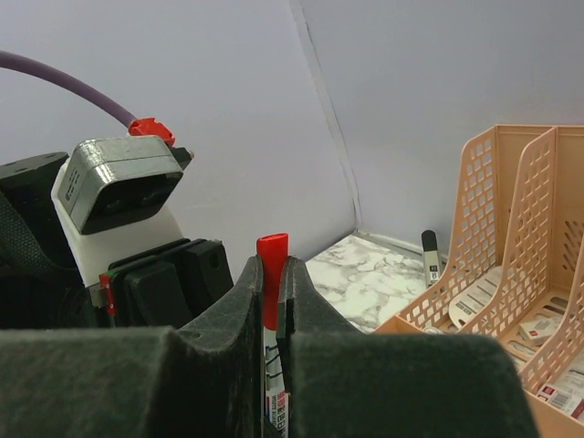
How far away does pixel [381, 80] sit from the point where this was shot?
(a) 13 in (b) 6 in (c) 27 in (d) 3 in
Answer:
c
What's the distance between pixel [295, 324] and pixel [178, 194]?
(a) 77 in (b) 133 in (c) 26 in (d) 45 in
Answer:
c
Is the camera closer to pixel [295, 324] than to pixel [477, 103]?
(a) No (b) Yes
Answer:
b
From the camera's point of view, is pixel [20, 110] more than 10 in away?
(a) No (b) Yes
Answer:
b
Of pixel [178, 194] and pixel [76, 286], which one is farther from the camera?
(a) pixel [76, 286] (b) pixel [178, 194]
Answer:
b
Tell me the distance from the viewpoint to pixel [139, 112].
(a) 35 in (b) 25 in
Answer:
b
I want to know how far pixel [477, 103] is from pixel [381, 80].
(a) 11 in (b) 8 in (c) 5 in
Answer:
b
